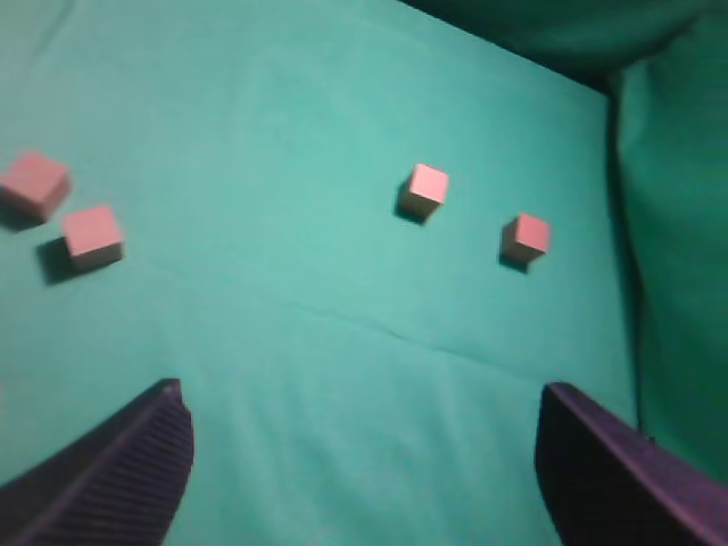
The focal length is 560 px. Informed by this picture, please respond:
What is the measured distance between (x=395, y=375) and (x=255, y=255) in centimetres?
14.2

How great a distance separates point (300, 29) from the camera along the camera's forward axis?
53.7 centimetres

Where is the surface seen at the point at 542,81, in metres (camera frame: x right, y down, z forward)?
(0.193, -0.189, 0.618)

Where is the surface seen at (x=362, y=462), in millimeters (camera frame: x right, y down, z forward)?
(-3, 148, 396)

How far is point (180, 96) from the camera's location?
1.521 feet

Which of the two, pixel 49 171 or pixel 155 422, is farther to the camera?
pixel 49 171

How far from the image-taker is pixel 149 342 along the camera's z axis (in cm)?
38.1

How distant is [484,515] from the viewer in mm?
407

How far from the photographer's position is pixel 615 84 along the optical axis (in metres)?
0.64

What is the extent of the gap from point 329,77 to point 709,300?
1.218 feet

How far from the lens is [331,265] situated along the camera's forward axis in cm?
44.5

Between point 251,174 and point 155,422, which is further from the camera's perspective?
point 251,174

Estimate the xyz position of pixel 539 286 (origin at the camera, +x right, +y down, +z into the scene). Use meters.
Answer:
(0.155, 0.030, 0.501)

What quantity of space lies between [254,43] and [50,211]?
23.3 cm

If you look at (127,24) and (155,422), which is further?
(127,24)

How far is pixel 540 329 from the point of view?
19.02 inches

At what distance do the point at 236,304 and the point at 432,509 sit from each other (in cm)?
20.3

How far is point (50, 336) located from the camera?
36.3 cm

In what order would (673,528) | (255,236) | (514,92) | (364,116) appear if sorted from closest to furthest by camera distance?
(673,528) < (255,236) < (364,116) < (514,92)

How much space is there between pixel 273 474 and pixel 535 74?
49.0 cm

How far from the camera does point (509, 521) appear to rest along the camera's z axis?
1.350 feet

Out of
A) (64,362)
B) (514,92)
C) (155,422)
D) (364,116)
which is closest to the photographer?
(155,422)

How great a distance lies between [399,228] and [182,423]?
376 millimetres
